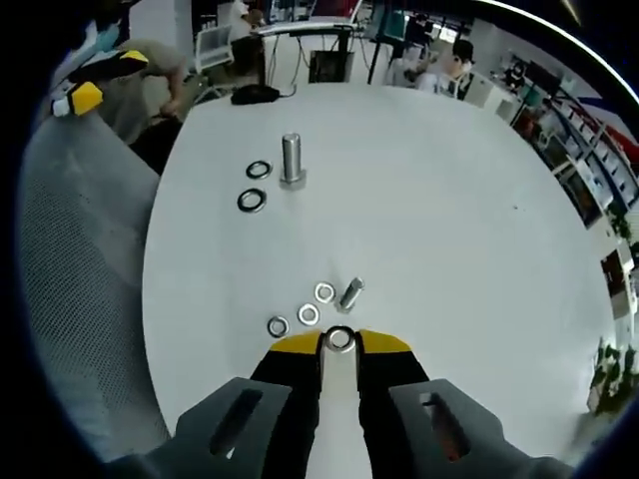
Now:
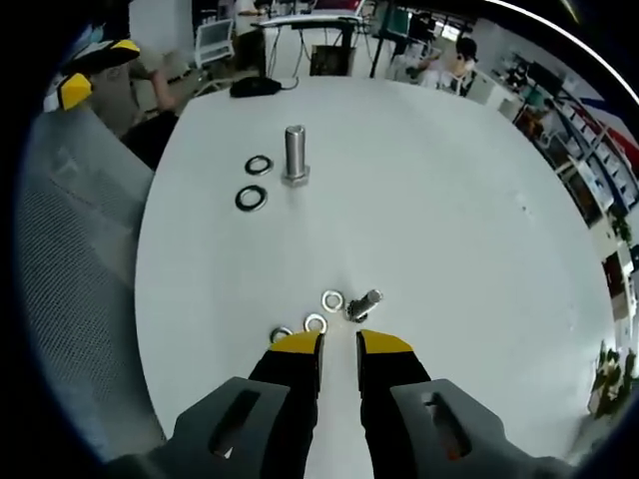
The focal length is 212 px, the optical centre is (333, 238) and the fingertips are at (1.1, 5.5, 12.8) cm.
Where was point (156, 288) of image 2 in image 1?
[163, 284]
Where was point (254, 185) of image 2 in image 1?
[254, 188]
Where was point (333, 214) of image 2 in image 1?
[327, 213]
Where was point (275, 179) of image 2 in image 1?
[273, 182]
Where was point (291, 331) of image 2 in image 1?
[286, 320]
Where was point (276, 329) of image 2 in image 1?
[272, 319]
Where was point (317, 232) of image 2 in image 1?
[311, 230]
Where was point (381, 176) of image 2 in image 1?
[374, 178]
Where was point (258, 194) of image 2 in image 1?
[258, 196]
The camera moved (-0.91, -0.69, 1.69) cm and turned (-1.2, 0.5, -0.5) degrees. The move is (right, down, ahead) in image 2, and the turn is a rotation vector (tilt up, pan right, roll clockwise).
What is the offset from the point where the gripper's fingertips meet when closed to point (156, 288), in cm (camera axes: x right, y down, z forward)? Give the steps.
Match in image 1: (163, 284)
Lens distortion: too large to triangulate
Depth: about 14.8 cm
Right of the camera: about -17.4 cm
Down from the camera: about 5.0 cm
From the fingertips = (right, down, depth) - fingertips = (-17.4, 5.0, 14.8) - (1.1, 5.5, 12.8) = (-18.5, -0.5, 2.0) cm
Between the fingers? no
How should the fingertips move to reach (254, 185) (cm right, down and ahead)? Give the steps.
Match in image 1: (254, 188)
Lens distortion: small
With the camera's turn undone = (254, 188) rotated by (1.2, -0.5, 0.5) degrees = (252, 182)
Disparity in y = 182 - 185 = -3 px, too small to triangulate
Depth: about 21.6 cm
Right of the camera: about -8.7 cm
Down from the camera: about -5.9 cm
From the fingertips = (right, down, depth) - fingertips = (-8.7, -5.9, 21.6) - (1.1, 5.5, 12.8) = (-9.8, -11.4, 8.8) cm
Between the fingers? no
